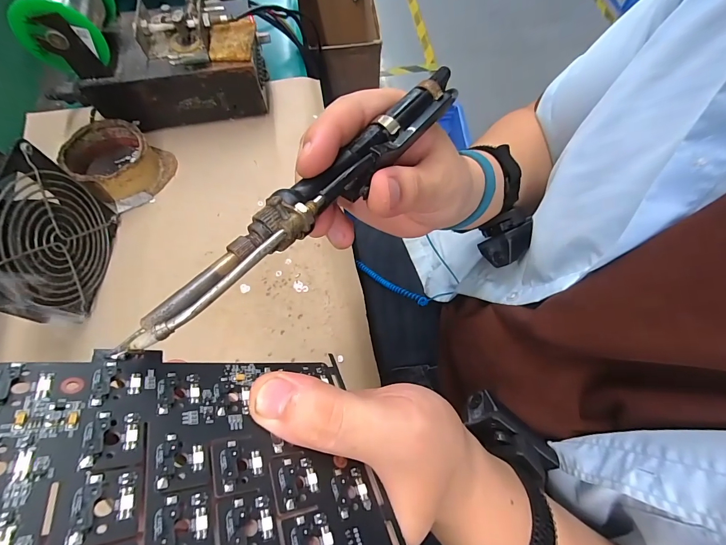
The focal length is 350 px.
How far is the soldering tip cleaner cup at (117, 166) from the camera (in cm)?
38.1
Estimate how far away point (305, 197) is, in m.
0.15
